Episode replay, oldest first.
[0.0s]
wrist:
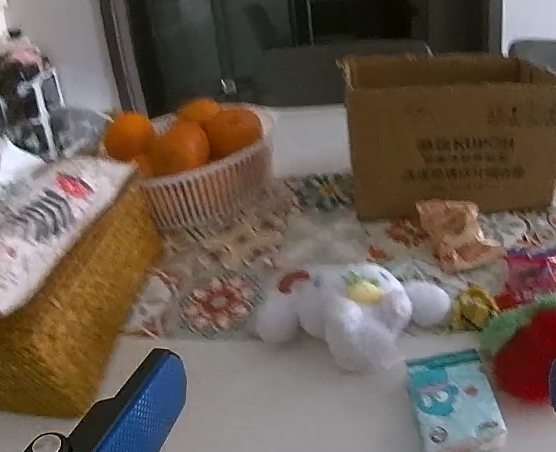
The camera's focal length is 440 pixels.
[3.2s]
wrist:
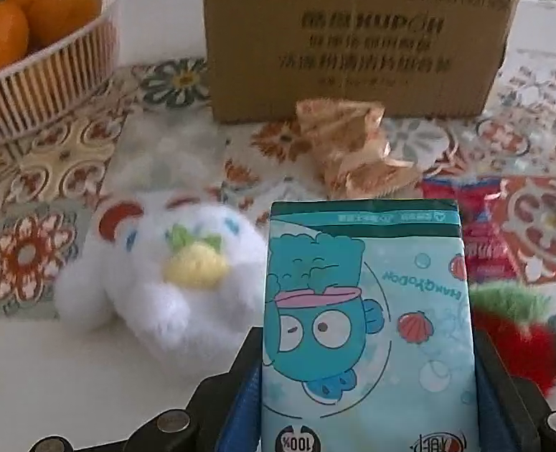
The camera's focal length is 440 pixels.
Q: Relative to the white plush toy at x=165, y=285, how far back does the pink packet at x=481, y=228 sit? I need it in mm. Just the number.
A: 63
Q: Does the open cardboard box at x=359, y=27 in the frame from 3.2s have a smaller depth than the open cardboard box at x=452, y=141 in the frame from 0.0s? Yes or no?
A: yes
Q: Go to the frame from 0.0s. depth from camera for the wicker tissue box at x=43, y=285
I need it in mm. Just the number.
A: 323
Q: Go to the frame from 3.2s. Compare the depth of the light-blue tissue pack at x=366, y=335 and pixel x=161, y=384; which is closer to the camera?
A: light-blue tissue pack at x=366, y=335
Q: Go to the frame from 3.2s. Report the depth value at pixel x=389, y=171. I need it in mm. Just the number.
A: 284
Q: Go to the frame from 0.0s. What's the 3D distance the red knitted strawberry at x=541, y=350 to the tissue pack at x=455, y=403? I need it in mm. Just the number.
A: 65
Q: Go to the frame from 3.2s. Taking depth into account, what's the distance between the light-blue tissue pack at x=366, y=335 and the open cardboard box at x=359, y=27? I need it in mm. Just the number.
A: 247
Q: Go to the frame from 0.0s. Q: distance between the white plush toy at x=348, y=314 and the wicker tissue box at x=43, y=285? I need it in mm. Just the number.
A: 243
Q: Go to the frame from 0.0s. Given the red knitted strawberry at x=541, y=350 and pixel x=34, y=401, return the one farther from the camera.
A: pixel x=34, y=401
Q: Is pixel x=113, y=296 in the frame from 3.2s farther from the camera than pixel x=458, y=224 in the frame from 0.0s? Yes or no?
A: no
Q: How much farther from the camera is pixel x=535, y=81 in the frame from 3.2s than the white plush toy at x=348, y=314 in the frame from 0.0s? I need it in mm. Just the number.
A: 126
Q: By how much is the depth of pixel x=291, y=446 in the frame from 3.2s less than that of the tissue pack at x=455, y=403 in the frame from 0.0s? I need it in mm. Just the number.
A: 153
